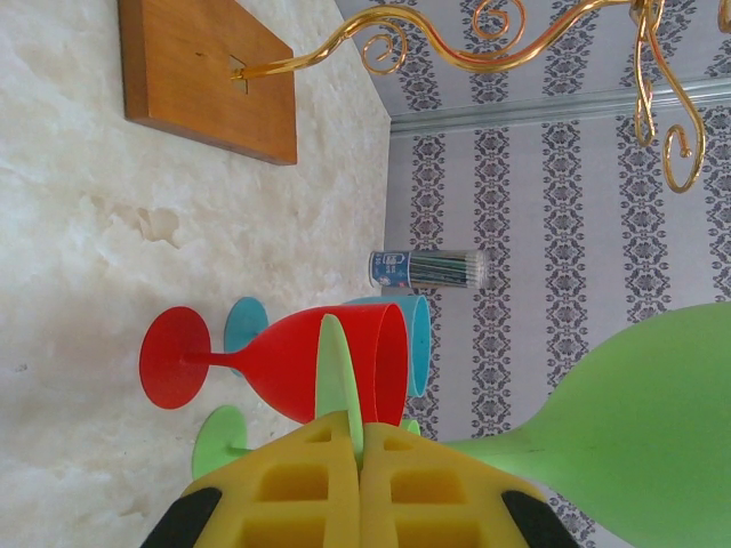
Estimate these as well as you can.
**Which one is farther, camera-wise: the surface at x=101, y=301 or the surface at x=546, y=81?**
surface at x=546, y=81

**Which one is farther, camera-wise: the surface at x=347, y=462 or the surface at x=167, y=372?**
surface at x=167, y=372

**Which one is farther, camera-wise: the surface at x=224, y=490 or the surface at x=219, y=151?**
surface at x=219, y=151

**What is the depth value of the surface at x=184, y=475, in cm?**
34.0

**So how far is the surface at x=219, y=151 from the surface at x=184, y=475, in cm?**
26.4

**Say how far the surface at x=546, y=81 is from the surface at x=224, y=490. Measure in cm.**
95.3

